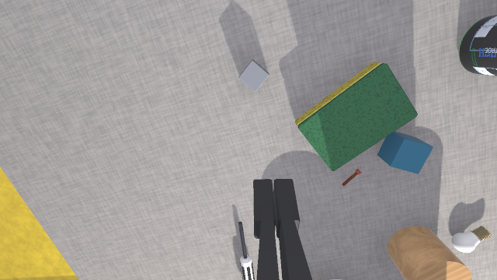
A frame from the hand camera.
<question>Compare the depth of the screwdriver located at (245, 258) and the block located at (253, 75); which is closer to the camera?</question>
<answer>the block</answer>
<question>Compare the depth of the sponge located at (357, 115) and the bulb located at (470, 238); which is closer to the camera?</question>
<answer>the sponge</answer>
<question>Compare the depth of the spot at pixel (38, 114) and the spot at pixel (48, 2); which is closer to the camera?</question>
<answer>the spot at pixel (48, 2)</answer>
